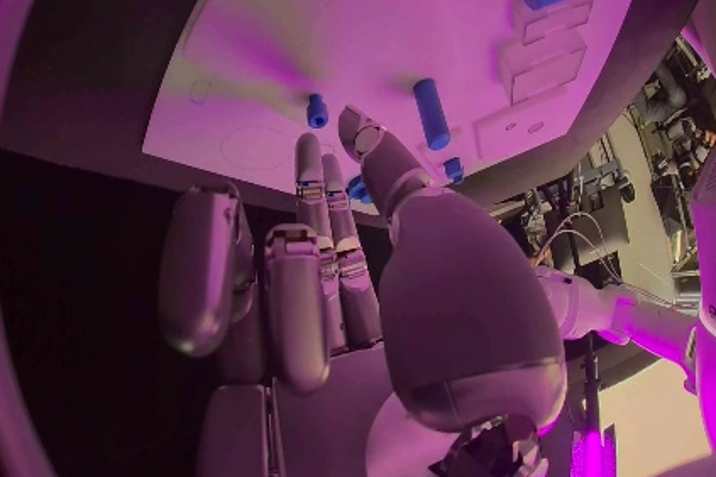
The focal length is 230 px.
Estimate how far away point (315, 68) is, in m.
0.126
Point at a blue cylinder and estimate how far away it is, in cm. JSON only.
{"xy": [429, 105], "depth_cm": 13.8}
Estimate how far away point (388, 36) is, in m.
0.120
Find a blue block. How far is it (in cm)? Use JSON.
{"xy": [317, 112], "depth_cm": 12.7}
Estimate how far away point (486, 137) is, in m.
0.252
